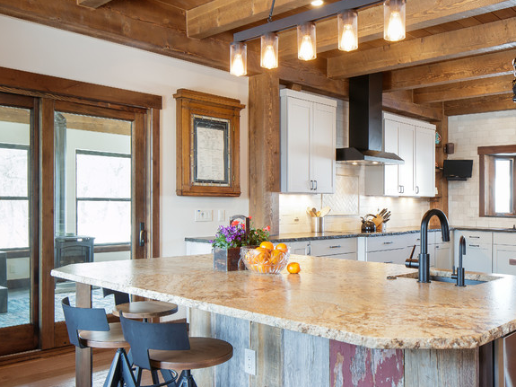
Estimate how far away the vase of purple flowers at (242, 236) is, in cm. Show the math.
Edge pixels: (266, 226), (224, 271)
True size: about 33.1 cm
Apparent size = sqrt((266 - 224)^2 + (271 - 226)^2) = 62 px
Focal length: about 530 px
Depth = focal length * true size / apparent size = 530 * 33.1 / 62 = 283.0 cm
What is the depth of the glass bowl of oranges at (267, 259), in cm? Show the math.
Edge pixels: (241, 256), (288, 257)
True size: about 24.6 cm
Apparent size = sqrt((288 - 241)^2 + (257 - 256)^2) = 47 px
Depth = focal length * true size / apparent size = 530 * 24.6 / 47 = 277.4 cm
